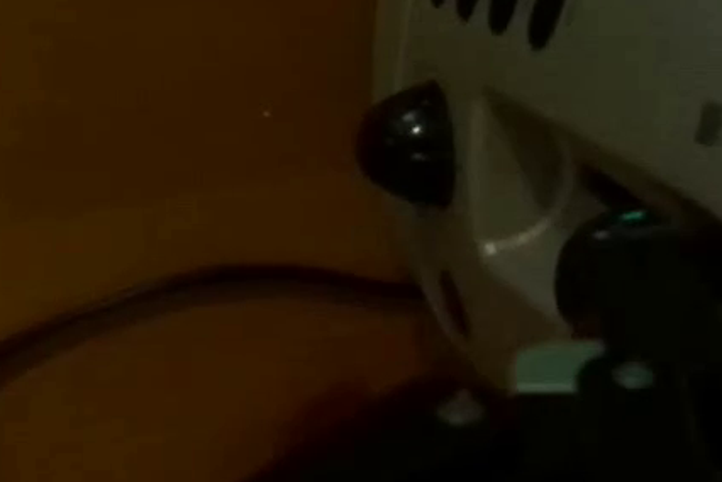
Q1. Any idea how wide the black knob is? I need it in mm. Answer in a sentence.
A1. The black knob measures 20 millimeters across.

Q2. Pick the nearer of the black knob and the black lever. Answer in a sentence.
A2. Weighing the black knob against the black lever for camera distance, the nearer is the black lever.

